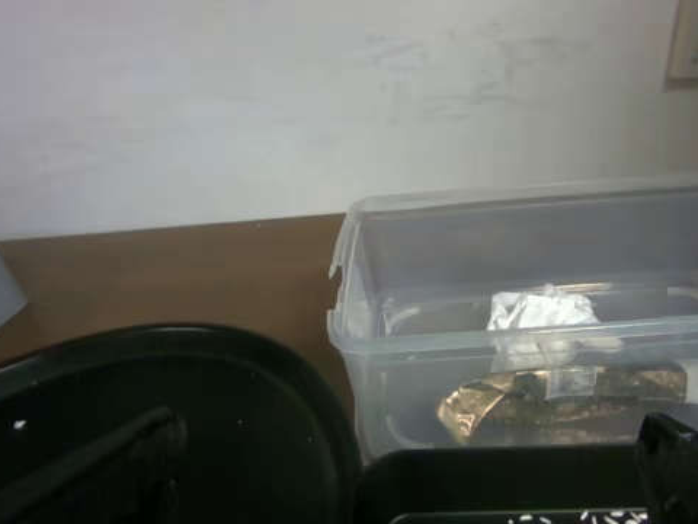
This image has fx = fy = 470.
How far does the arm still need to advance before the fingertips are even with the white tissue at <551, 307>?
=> 22 centimeters ahead.
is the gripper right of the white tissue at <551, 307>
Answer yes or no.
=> No.
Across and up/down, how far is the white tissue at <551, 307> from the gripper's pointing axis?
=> It's 10 centimeters to the right and 10 centimeters down.
